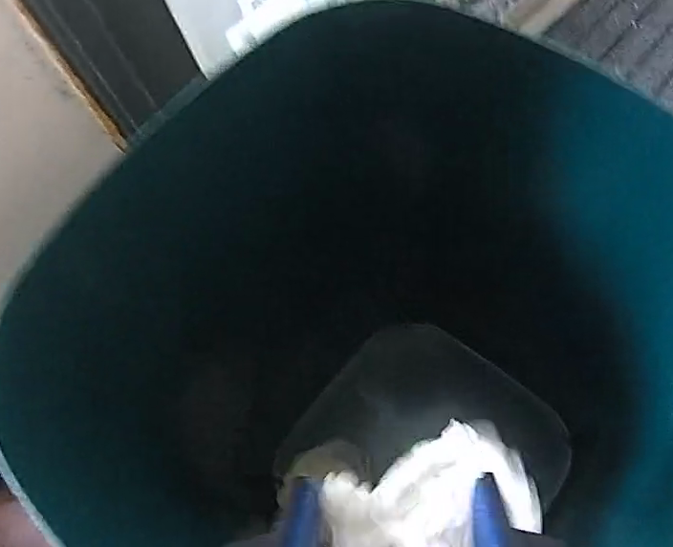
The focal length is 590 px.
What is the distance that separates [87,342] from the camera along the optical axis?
0.697 feet

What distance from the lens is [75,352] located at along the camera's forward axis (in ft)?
0.680

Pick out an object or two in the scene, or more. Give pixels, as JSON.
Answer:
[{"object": "tissue", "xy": [428, 514]}]

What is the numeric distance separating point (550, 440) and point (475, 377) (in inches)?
2.77

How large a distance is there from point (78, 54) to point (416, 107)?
0.152 m

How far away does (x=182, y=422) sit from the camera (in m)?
0.292

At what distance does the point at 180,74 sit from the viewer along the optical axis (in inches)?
11.74

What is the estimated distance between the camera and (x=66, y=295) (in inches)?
7.77

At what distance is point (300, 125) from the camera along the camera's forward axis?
24.3 cm

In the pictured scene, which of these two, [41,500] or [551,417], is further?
[551,417]

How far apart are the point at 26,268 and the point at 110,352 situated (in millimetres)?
61

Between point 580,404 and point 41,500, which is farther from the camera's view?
point 580,404

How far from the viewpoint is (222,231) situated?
0.827 feet

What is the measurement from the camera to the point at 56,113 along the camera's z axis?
219mm

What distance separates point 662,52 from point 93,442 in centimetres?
62.2

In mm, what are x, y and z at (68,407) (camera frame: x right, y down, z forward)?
(-101, 47, 199)

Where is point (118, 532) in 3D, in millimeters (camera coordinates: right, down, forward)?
(-77, 85, 176)

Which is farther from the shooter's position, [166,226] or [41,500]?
[166,226]
